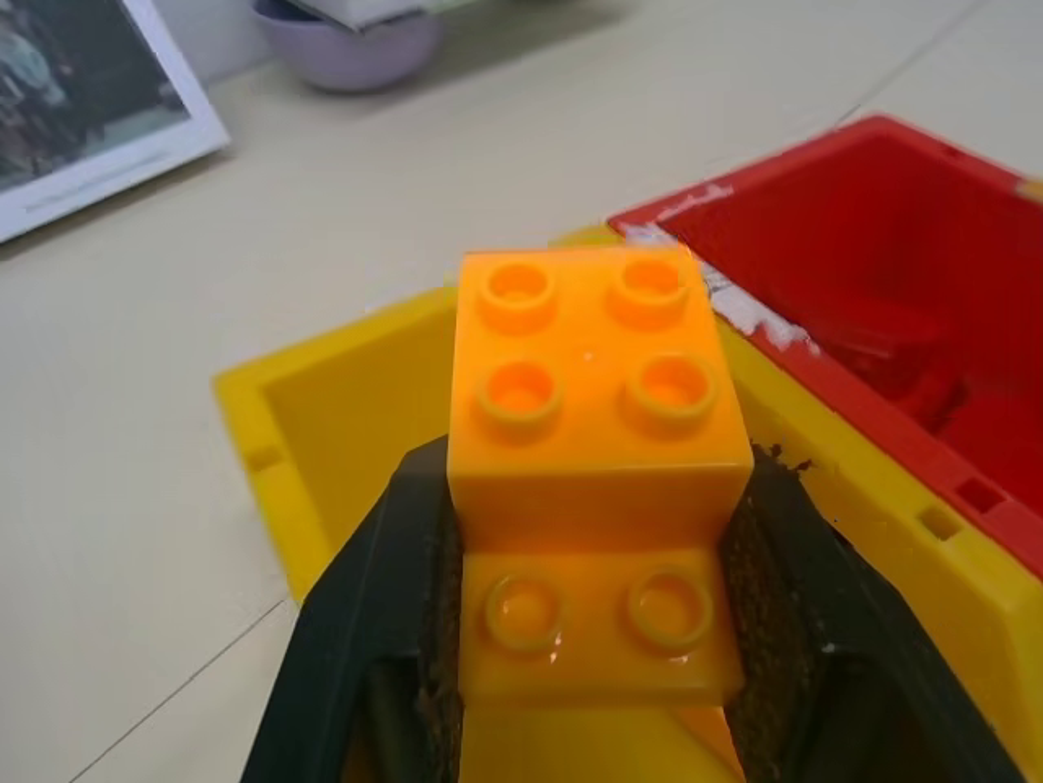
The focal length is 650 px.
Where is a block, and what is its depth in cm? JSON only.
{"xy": [587, 442], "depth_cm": 7.3}
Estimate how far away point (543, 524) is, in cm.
7.7
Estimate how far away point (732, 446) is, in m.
0.071
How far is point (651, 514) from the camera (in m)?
0.076
